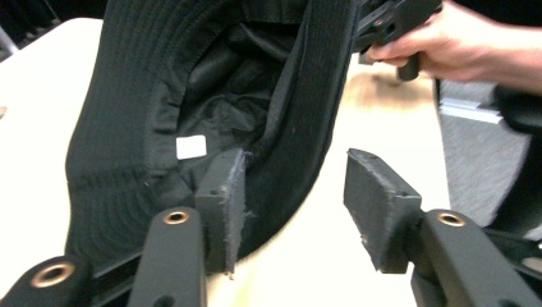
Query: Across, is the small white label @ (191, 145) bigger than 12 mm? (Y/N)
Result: Y
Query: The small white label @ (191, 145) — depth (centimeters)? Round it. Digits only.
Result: 29
